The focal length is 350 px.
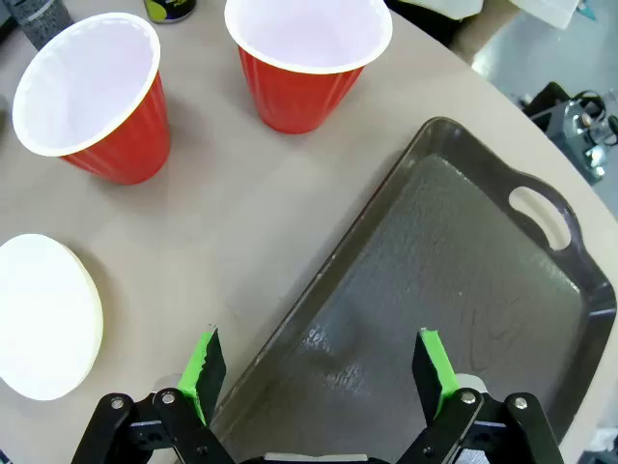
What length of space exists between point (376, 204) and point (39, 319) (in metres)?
0.25

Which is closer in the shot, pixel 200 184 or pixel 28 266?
pixel 28 266

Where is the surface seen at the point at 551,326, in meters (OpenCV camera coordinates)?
(0.225, 0.081, 0.271)

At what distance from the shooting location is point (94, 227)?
0.766 feet

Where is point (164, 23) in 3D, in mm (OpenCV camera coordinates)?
(-144, -209, 272)

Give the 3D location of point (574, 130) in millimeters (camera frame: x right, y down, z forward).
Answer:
(940, -397, 973)

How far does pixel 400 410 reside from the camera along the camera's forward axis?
24.1 cm

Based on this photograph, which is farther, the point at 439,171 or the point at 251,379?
the point at 439,171

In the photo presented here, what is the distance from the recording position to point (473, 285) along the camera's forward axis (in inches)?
10.44

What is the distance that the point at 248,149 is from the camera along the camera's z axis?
26.1cm

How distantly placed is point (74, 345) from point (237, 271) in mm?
125

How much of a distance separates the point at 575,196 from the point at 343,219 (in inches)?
10.27

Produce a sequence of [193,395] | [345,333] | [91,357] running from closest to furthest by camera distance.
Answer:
[193,395] → [91,357] → [345,333]

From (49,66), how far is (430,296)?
12.19 inches

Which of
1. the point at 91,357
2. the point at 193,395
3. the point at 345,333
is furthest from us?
the point at 345,333

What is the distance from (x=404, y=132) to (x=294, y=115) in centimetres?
10.5

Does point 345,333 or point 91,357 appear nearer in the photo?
point 91,357

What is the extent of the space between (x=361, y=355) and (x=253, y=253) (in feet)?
0.35

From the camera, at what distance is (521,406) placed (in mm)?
86

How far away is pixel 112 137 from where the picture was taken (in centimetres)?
15.0

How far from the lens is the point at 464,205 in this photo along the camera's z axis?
276 millimetres

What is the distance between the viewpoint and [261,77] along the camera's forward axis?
185mm

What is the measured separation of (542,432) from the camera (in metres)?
0.07
